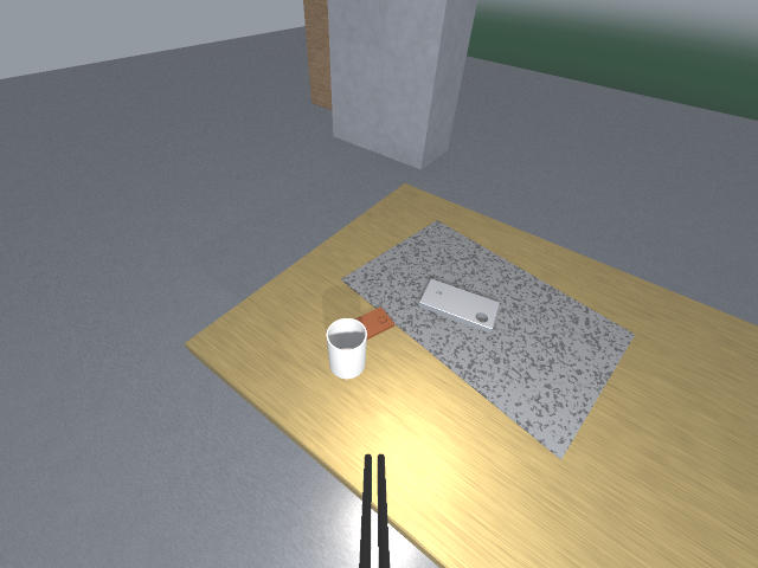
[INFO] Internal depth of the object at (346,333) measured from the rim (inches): 3
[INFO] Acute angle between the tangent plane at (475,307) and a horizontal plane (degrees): 2
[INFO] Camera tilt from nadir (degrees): 44
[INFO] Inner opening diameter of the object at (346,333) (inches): 2
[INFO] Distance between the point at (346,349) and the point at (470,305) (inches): 9
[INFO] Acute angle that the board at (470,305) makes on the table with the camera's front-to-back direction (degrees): 68
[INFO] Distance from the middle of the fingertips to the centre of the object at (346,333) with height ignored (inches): 9
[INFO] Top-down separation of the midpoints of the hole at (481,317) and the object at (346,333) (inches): 10
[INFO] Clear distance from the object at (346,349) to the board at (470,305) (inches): 6
